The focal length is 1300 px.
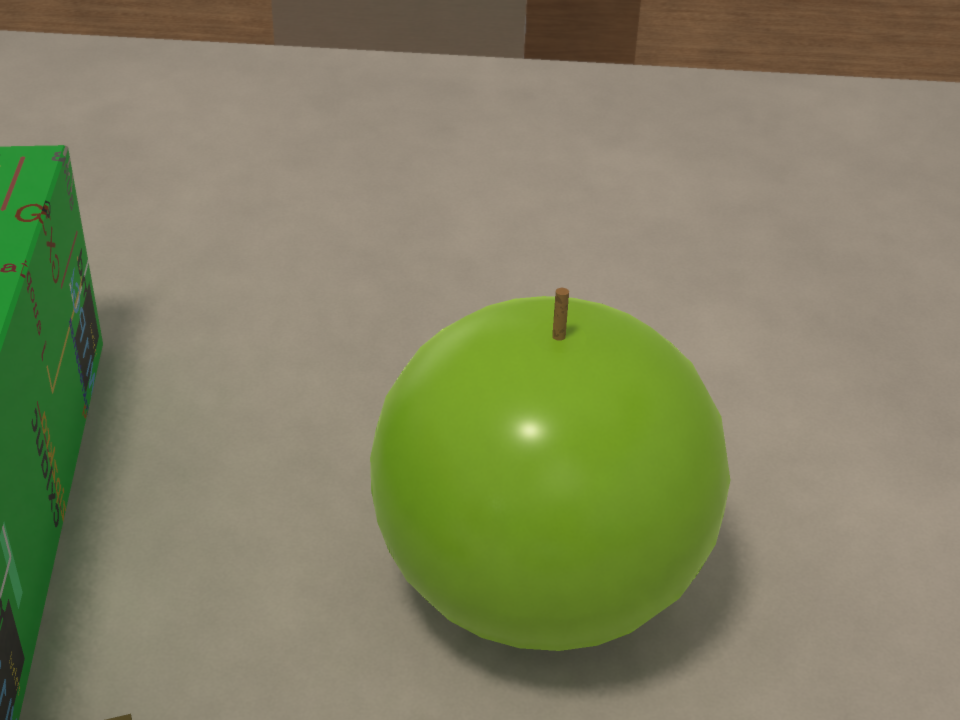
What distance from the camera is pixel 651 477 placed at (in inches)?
9.16

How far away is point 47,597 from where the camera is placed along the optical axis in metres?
0.277

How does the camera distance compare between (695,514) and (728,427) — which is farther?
(728,427)

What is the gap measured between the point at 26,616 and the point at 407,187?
0.208 meters

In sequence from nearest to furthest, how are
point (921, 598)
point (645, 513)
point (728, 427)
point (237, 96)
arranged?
point (645, 513)
point (921, 598)
point (728, 427)
point (237, 96)

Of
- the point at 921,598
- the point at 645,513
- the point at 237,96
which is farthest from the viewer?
the point at 237,96

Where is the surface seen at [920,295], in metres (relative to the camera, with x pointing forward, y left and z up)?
(0.381, -0.129, 0.019)

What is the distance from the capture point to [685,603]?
0.922ft

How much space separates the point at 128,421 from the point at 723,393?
5.99 inches

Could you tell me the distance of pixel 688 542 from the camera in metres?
0.241

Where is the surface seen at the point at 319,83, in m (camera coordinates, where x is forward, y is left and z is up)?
(0.487, 0.060, 0.103)

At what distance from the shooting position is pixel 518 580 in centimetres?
23.3

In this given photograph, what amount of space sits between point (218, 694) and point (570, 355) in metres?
0.097

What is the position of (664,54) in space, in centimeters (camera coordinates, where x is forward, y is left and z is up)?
(218.7, -30.9, 51.2)

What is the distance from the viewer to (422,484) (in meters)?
0.238

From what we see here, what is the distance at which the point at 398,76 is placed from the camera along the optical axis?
49.4 cm

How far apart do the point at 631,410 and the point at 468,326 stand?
0.125 ft

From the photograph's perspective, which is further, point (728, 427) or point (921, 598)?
point (728, 427)

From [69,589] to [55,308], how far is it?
0.208 ft

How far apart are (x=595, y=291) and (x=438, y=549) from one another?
15.6 centimetres

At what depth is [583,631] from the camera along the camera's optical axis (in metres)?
0.243

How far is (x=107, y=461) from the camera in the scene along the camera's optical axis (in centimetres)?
31.3
